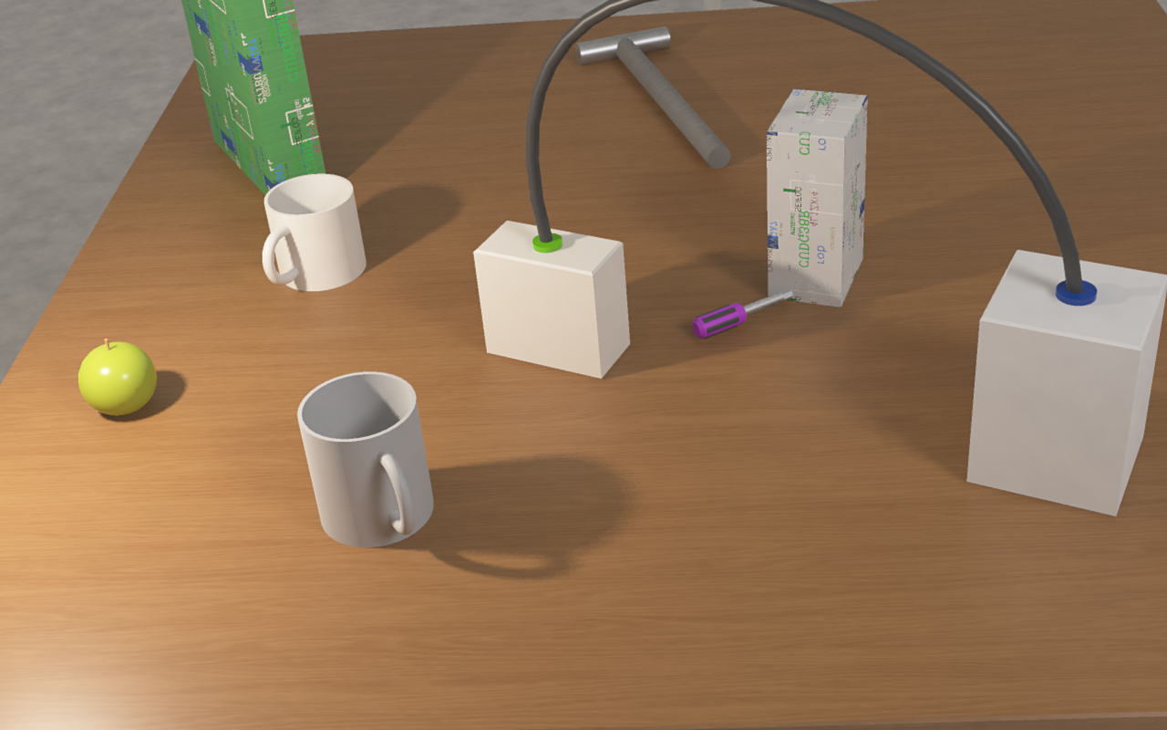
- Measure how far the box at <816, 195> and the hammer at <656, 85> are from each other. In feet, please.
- ~1.5ft
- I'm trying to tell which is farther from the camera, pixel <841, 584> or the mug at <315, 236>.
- The mug at <315, 236>
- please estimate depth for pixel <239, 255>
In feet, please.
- ~4.9ft
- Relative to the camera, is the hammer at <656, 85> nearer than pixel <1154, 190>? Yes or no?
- No
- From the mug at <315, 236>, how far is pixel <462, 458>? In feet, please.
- ~1.0ft
